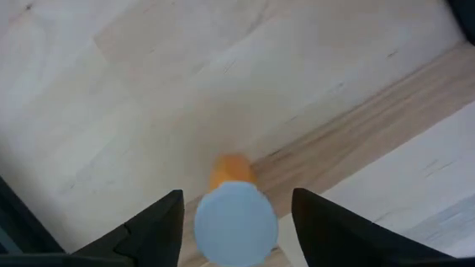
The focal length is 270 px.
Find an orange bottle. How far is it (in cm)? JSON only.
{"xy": [234, 214], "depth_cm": 8.4}
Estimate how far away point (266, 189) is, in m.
0.15
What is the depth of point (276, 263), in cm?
15.5
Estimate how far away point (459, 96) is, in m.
0.13
